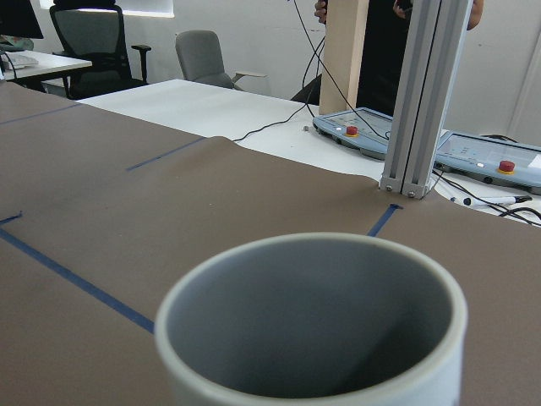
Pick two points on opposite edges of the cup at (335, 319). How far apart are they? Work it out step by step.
Real size ~ 8.4 cm
Opposite edges: (156, 319), (466, 319)
Size in the image = 466 - 156 = 310 px
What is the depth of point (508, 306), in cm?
38.8
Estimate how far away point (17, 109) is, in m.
0.926
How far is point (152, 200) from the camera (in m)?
0.557
